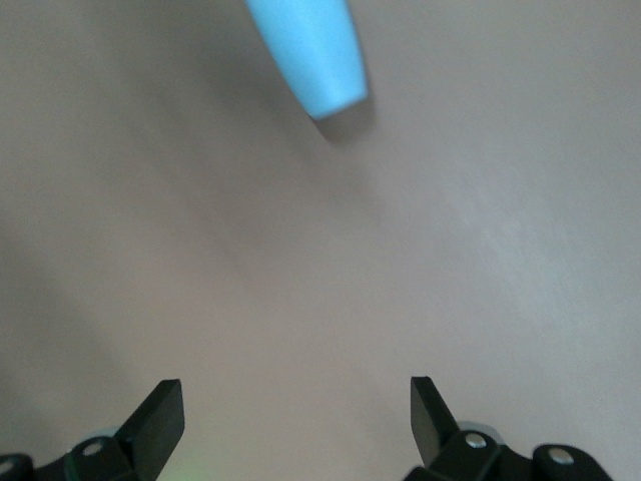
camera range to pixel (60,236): 46 cm
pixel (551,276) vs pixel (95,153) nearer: pixel (551,276)
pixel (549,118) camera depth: 33 cm
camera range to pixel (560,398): 39 cm
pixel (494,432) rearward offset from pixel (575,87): 9 cm
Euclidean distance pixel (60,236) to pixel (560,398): 58 cm
